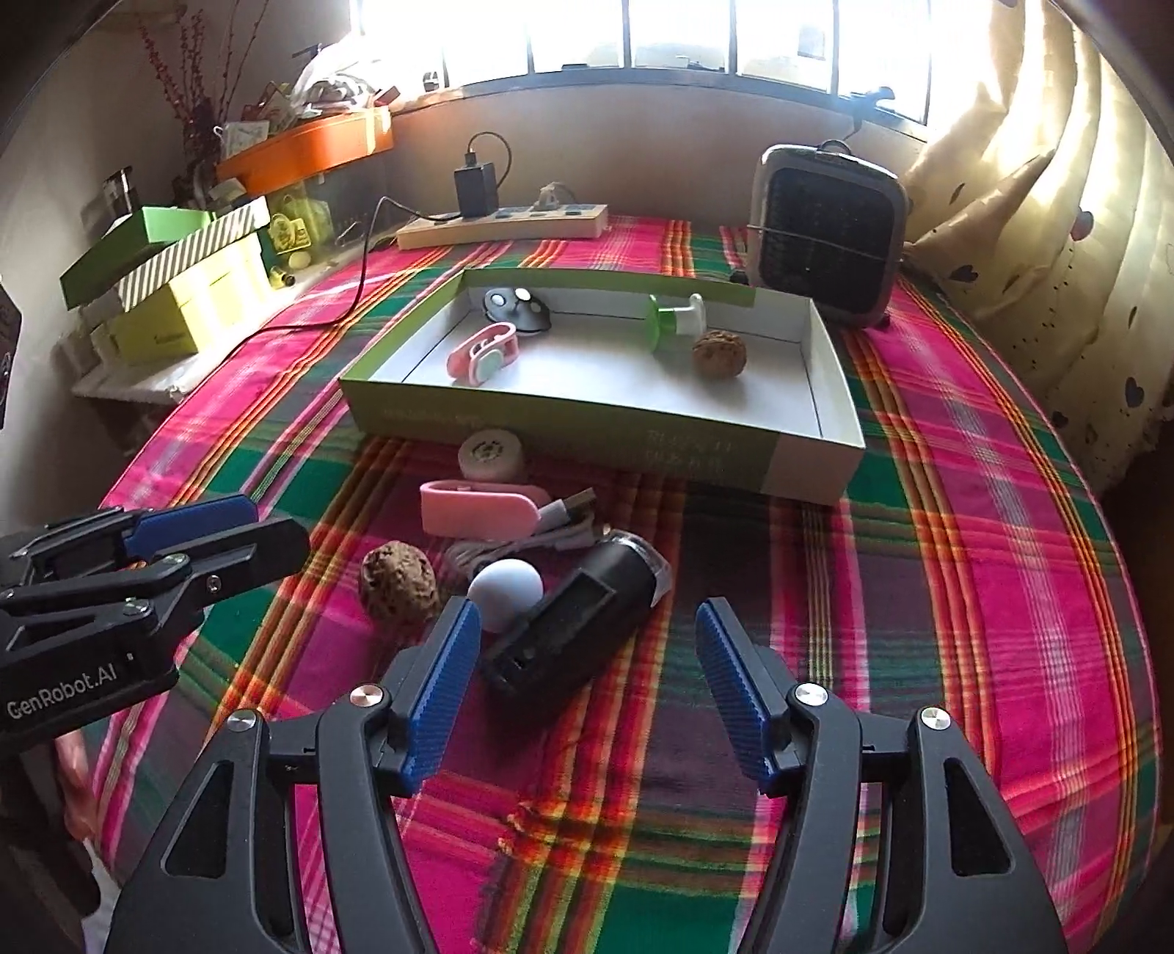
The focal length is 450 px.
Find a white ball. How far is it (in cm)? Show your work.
Position in the image: (507, 588)
Edges: (483, 569), (522, 613)
Size in pixels = sqrt((522 - 483)^2 + (613 - 569)^2) = 59 px
Real size: about 1.8 cm
Distance from the camera = focal length * real size / size in pixels = 450 * 1.8 / 59 = 13.7 cm
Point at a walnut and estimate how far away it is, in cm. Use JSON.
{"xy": [719, 352], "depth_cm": 22.3}
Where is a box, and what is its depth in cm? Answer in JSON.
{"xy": [596, 409], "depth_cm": 17.0}
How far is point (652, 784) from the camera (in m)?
0.112
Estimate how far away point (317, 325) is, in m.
0.329
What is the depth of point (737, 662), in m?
0.086
